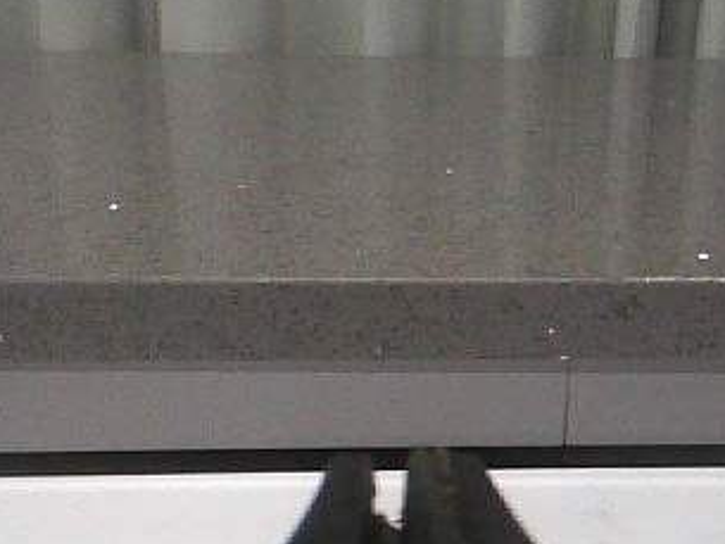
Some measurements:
How long would a straight line from the surface at (x=74, y=412) to the surface at (x=184, y=281) be? A rough figure will do.
9 centimeters

What distance separates the surface at (x=184, y=281) from the camera? A rough figure will do.
51 centimeters

I want to know how far the surface at (x=188, y=17) is from the camera. A rough figure will do.
110 centimeters

How far is the surface at (x=60, y=324) from me, looking through this camera? A rough figure will do.
52 centimeters

For this image, determine the depth of the surface at (x=74, y=412). A rough figure will do.
54 centimeters

Let me know the depth of the surface at (x=153, y=371). A rough figure will do.
53 centimeters

